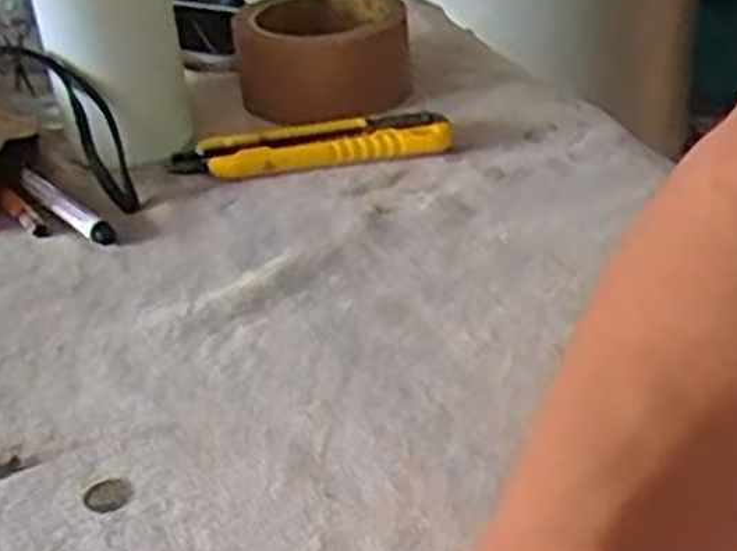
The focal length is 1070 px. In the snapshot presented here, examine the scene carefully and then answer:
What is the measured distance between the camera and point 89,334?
0.44 meters

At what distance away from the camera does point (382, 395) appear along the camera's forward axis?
0.40 metres

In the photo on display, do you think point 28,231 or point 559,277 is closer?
point 559,277

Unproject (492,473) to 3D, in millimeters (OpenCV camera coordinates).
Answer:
(41, 66, 356)

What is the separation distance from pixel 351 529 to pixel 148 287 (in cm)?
17.8

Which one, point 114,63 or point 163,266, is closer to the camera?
point 163,266

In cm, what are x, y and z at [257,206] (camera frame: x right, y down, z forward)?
(-5.5, -3.4, 53.4)

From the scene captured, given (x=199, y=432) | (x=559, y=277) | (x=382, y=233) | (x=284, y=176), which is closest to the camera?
(x=199, y=432)

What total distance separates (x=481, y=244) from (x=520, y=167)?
75 mm

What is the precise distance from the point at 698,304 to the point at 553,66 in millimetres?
1402

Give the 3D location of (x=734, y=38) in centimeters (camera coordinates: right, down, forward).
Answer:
(80.4, -52.1, 231.6)

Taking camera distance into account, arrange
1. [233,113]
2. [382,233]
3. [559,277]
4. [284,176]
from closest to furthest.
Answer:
[559,277], [382,233], [284,176], [233,113]

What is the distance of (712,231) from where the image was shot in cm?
27.2

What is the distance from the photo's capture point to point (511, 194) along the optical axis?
1.709 ft

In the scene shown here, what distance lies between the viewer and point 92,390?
1.343 ft

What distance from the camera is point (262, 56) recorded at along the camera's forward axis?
605mm

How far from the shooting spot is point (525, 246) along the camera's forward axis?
1.568 ft

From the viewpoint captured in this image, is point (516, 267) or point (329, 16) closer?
point (516, 267)

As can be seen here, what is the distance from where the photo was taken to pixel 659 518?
0.22m

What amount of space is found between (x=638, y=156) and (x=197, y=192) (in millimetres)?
228

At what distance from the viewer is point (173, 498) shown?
355 mm

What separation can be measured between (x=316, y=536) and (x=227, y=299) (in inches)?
5.81

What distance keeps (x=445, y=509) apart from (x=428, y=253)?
16.5cm
